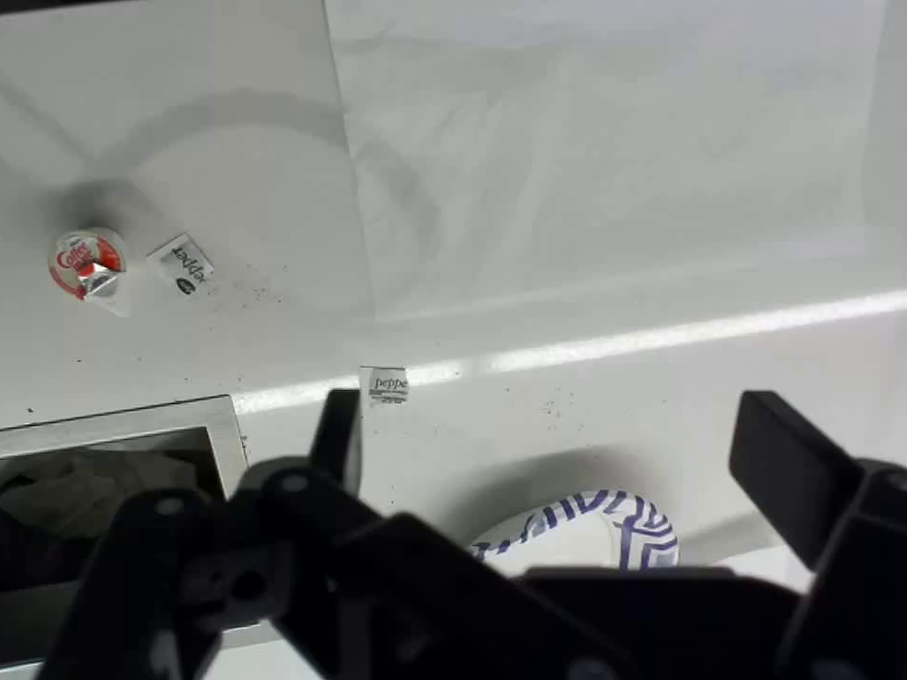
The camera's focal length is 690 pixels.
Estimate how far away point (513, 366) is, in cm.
41.5
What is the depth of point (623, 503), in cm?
43.7
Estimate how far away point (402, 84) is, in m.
0.345
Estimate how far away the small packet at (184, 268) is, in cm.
35.0
